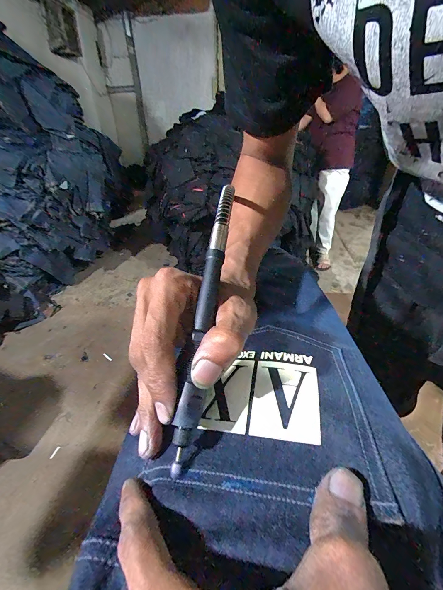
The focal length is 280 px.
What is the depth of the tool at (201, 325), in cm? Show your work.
Edge pixels: (233, 190), (173, 478)
Real size parallel to the image plane: about 20.9 cm
Size in pixels = sqrt((233 - 173)^2 + (478 - 190)^2) = 294 px
Depth = focal length * real size / size in pixels = 280 * 20.9 / 294 = 19.9 cm
